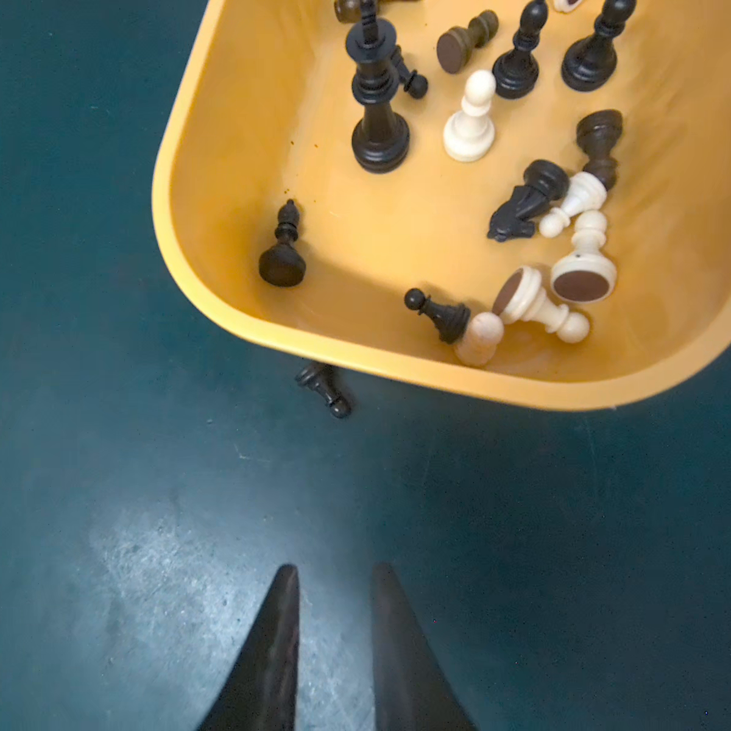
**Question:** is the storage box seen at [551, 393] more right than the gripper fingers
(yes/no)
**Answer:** yes

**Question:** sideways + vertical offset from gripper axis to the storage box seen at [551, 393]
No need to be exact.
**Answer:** 5 centimetres right, then 4 centimetres up.

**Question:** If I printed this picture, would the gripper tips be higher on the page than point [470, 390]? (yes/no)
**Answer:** No.

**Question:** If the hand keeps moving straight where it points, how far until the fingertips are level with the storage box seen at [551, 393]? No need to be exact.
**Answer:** Approx. 2 centimetres.

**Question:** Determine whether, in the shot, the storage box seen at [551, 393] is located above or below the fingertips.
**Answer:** Above.

